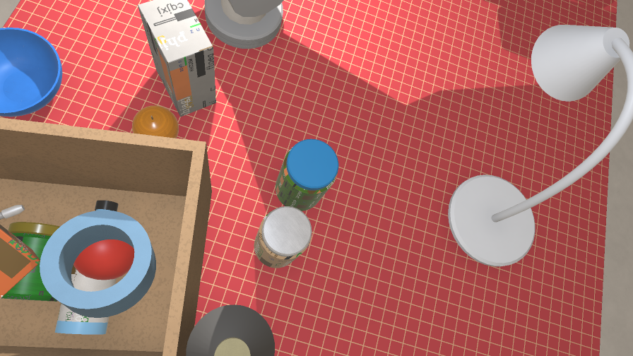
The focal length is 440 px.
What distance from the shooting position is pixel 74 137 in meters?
0.483

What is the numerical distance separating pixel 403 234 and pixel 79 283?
19.73 inches

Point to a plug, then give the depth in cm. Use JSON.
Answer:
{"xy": [11, 211], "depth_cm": 63.5}

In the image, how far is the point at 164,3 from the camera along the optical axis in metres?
0.609

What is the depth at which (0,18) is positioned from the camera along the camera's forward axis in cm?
149.1

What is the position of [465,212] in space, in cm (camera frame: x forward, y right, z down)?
(77.5, 26.6, 6.1)

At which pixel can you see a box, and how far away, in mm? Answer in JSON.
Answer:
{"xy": [180, 53], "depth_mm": 591}

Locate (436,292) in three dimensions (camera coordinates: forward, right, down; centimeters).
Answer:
(74.0, 20.4, 19.4)

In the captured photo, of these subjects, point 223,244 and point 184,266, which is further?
point 223,244

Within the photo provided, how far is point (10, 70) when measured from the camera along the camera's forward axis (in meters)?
0.706

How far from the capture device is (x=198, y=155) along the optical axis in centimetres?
50.4

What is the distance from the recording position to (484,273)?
76.7 centimetres

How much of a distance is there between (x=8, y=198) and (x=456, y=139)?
0.759 metres

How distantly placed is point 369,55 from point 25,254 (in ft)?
2.141

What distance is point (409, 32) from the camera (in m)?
0.891

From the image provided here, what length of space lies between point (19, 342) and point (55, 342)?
1.79 inches

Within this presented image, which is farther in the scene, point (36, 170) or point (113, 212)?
point (36, 170)

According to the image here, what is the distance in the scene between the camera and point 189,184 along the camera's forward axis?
0.492 m

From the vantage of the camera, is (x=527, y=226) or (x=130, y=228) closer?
(x=130, y=228)

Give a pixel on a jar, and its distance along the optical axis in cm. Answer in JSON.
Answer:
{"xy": [282, 236], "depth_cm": 57.5}
